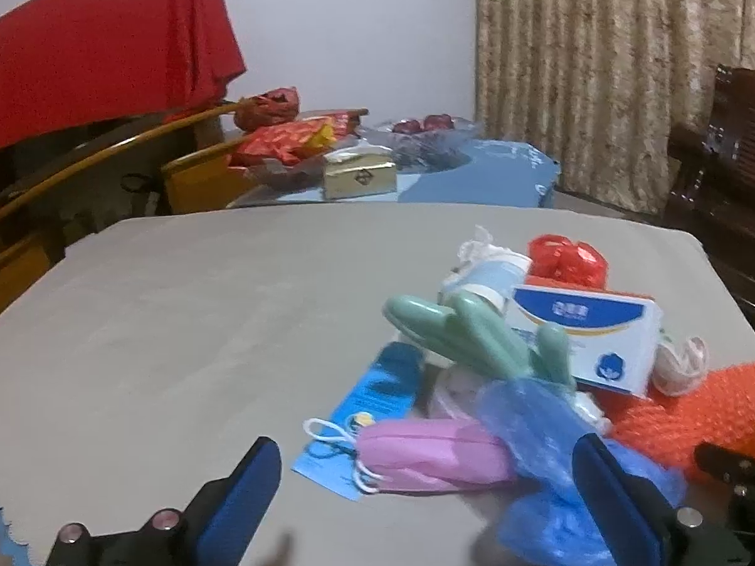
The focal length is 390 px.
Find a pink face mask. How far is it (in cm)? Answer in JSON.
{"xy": [407, 453], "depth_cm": 19.5}
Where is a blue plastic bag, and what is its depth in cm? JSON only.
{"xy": [550, 527], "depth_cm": 14.1}
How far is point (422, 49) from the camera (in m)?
1.797
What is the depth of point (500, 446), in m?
0.195
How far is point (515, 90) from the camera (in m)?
2.032
